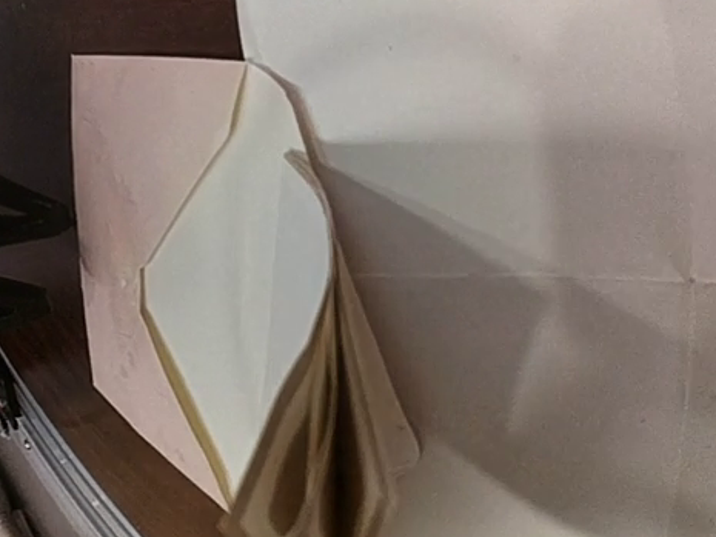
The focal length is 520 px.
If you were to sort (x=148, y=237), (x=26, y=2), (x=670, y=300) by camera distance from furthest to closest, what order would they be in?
(x=26, y=2) → (x=148, y=237) → (x=670, y=300)

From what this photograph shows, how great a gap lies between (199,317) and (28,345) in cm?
24.5

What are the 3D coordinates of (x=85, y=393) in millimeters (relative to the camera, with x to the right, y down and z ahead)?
(-148, 69, 254)

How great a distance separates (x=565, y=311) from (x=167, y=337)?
0.441 feet

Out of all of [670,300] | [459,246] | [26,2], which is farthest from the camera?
[26,2]

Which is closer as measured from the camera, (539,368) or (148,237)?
(539,368)

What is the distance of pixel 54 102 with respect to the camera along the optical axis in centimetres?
19.8

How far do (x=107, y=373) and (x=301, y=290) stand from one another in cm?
14.6

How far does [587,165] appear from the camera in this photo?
0.262 ft

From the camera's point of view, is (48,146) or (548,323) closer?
(548,323)

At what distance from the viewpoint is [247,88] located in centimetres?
12.1

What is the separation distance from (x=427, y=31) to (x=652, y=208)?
0.168 feet

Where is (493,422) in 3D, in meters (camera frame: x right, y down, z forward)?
(0.028, 0.031, 0.102)

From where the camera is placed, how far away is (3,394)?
38.6 cm

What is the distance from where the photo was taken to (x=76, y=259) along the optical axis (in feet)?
0.705

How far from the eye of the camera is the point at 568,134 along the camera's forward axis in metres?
0.081

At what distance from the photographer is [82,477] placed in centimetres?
31.0

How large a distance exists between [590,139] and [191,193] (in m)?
0.108

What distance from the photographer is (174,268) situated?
15.9 centimetres

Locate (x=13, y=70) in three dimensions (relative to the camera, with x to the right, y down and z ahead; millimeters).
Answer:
(-188, -110, 229)

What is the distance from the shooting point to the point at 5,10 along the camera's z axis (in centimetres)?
22.6

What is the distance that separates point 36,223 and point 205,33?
135 mm

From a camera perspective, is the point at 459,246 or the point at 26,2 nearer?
the point at 459,246
